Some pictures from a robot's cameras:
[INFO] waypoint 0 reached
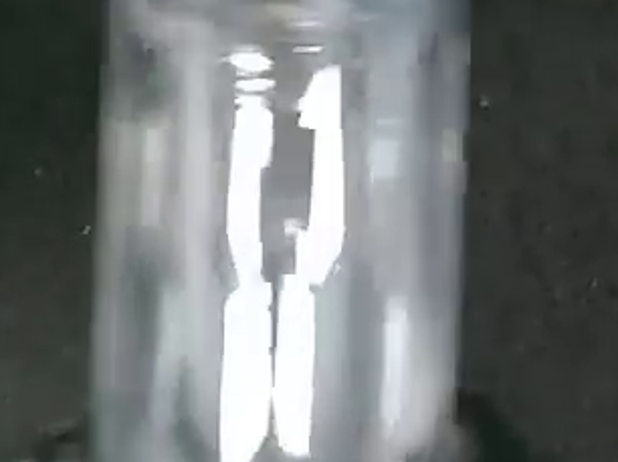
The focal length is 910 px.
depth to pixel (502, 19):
14 centimeters
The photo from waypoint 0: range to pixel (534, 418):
16 centimeters
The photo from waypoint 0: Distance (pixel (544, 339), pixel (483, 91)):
4 centimeters
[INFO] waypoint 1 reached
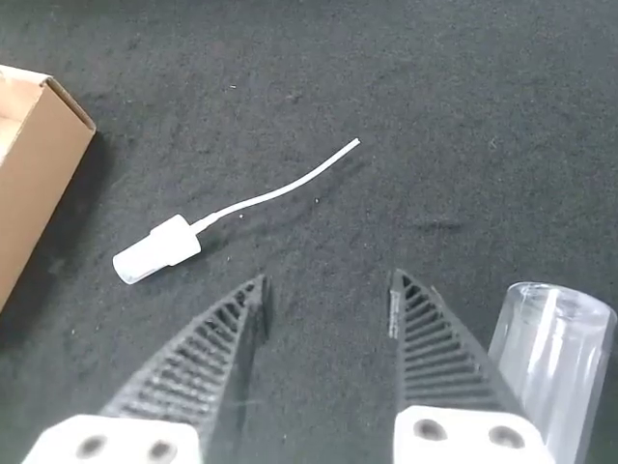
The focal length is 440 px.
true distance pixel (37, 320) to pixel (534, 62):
34 centimeters
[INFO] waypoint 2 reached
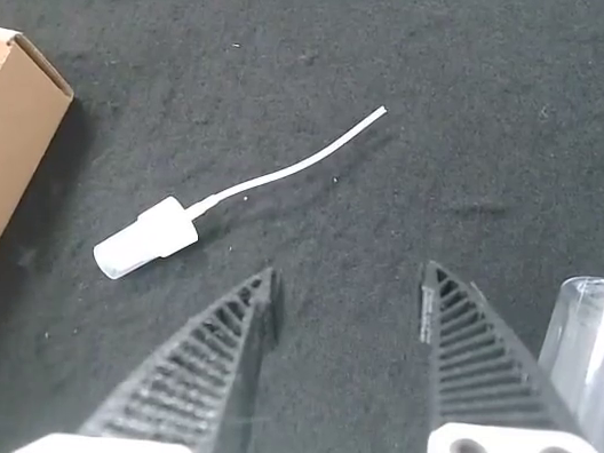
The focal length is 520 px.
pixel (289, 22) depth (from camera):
30 centimeters
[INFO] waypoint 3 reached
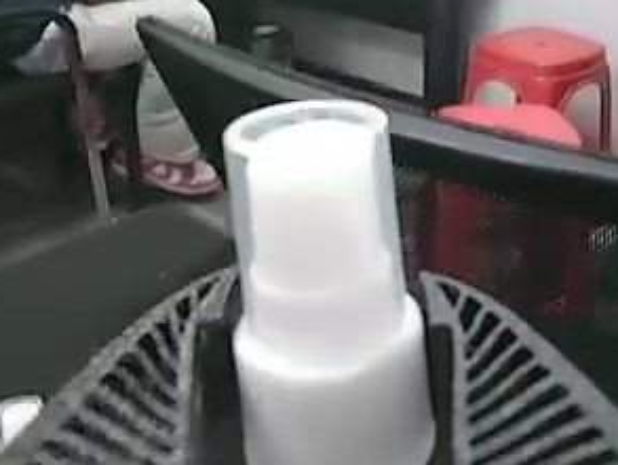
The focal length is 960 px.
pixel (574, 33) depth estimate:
223 centimeters
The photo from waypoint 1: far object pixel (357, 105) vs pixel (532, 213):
Pixel (357, 105)
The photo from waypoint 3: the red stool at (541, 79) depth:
207 centimeters
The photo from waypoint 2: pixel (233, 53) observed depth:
30 centimeters
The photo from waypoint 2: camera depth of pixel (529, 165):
25 centimeters
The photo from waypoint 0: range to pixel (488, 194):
15 centimeters
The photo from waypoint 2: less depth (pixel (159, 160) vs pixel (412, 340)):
Pixel (412, 340)
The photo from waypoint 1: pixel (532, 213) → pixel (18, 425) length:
30 centimeters
